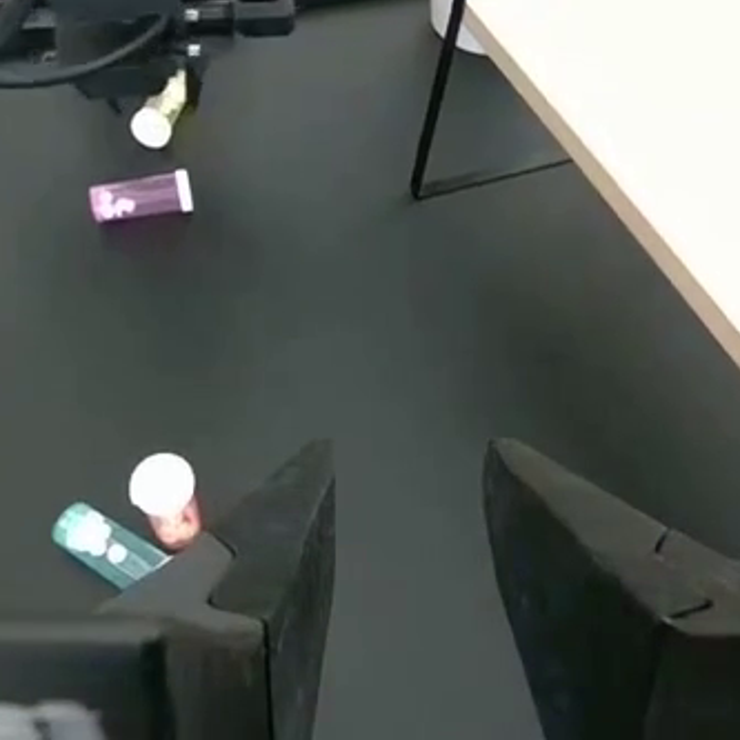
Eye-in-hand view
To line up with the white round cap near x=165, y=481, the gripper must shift left.
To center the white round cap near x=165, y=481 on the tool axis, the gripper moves 86 mm to the left and 110 mm down.
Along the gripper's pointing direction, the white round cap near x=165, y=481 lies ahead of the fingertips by 175 mm.
